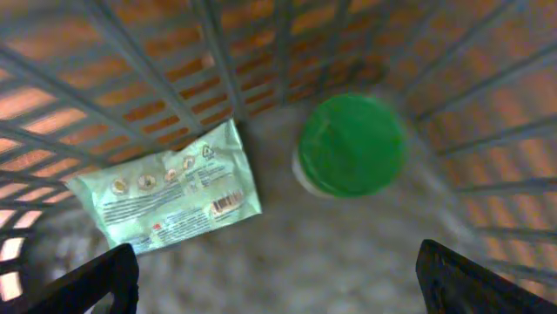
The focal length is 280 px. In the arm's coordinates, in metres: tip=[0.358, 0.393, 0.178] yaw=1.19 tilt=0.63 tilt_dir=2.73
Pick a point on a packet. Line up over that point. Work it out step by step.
Packet: pixel (171, 195)
Going straight down, the gripper lands at: (273, 227)
Error right in the image ≈ -0.079 m
Error up in the image ≈ 0.024 m
Image right, in the arm's axes = (cos(yaw), sin(yaw)) = (cos(1.19), sin(1.19)) = (0.372, 0.928)
Image up, in the arm's axes = (-sin(yaw), cos(yaw)) = (-0.928, 0.372)
Move = error right · image right + error up · image up = -0.079 · (0.372, 0.928) + 0.024 · (-0.928, 0.372) = (-0.052, -0.064) m
New position = tip + move = (0.358, 0.393) + (-0.052, -0.064) = (0.306, 0.329) m
Distance to move = √((-0.052)² + (-0.064)²) = 0.082 m
Lined up to begin with (within 0.02 m)? 0.082 ≥ 0.02, so no
